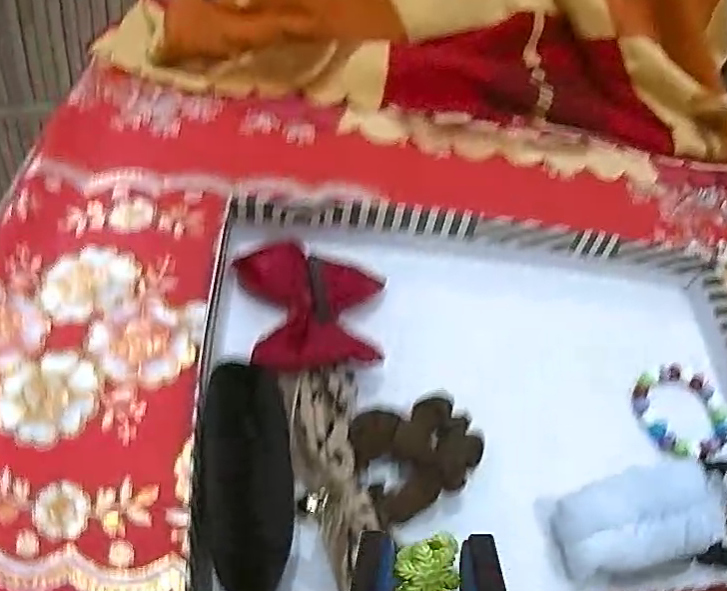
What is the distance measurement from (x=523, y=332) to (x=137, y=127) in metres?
0.325

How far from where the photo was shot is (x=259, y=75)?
48.7 cm

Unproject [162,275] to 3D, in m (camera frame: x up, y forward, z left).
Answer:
(0.015, 0.359, 0.121)

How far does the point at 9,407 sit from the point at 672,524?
1.145 feet

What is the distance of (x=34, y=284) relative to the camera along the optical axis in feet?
1.114

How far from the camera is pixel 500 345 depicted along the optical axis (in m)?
0.356

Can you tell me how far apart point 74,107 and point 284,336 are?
29.6 cm

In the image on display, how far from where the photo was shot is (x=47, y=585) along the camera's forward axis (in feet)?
0.783

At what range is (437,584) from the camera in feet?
0.389

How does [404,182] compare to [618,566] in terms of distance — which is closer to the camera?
[618,566]

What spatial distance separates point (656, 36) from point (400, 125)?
305 mm

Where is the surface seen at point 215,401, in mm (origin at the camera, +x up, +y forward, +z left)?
(-44, 259, 65)

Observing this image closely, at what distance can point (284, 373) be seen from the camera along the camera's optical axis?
291 millimetres

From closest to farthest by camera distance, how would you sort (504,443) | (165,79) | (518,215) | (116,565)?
(116,565) → (504,443) → (518,215) → (165,79)

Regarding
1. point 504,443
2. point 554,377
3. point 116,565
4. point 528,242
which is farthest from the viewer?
point 528,242

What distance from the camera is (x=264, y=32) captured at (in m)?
0.499

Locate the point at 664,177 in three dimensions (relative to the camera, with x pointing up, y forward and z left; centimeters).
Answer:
(11.7, 50.9, -26.9)

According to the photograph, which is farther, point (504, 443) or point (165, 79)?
point (165, 79)

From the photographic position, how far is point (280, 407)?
0.266 metres

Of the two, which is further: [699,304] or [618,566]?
[699,304]

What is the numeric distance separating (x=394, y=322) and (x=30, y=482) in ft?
0.719

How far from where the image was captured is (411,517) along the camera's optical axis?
0.888ft

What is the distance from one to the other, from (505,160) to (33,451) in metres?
0.391
